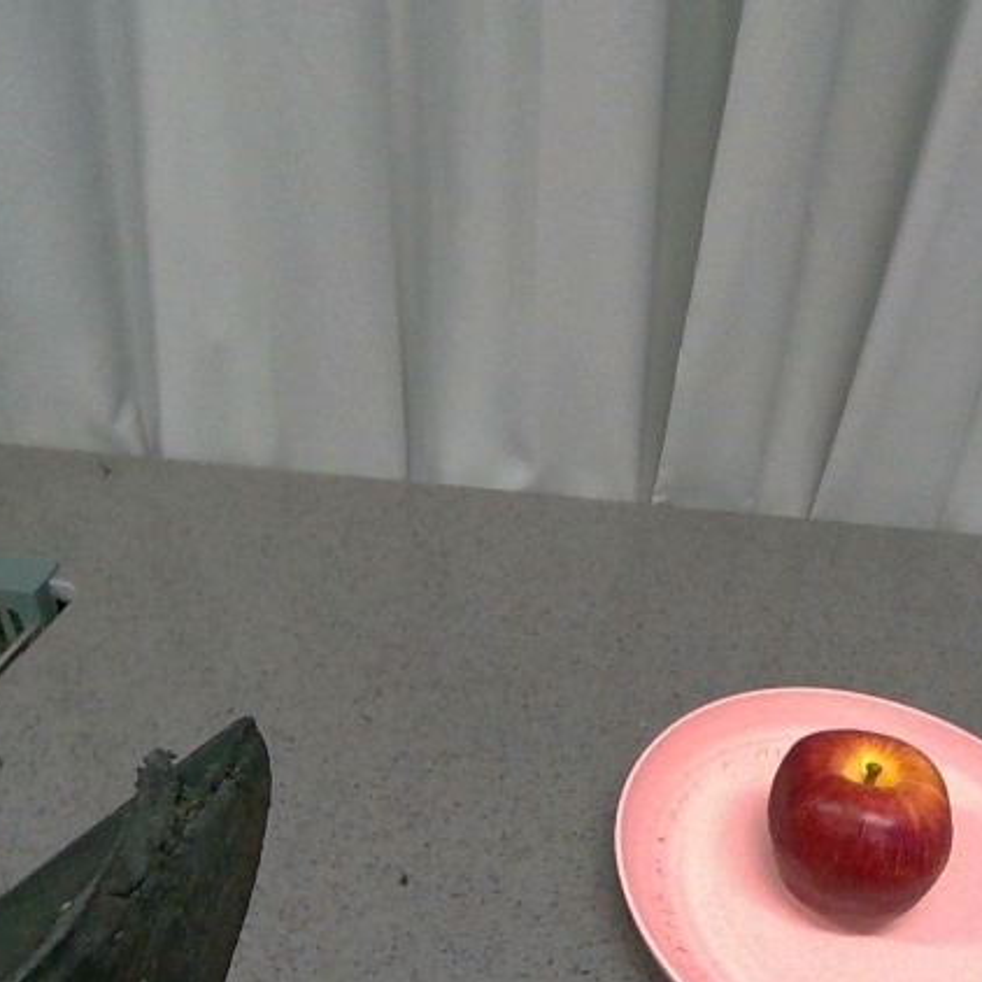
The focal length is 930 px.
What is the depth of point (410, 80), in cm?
60.4
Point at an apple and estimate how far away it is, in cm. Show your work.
Pixel: (862, 803)
Edges: (860, 731), (860, 924)
Size in pixels = 924 − 731 = 193 px
True size ≈ 8.2 cm
Depth = focal length × true size / size in pixels = 930 × 8.2 / 193 = 39.5 cm
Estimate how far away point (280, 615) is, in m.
0.595
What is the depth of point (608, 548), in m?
0.688
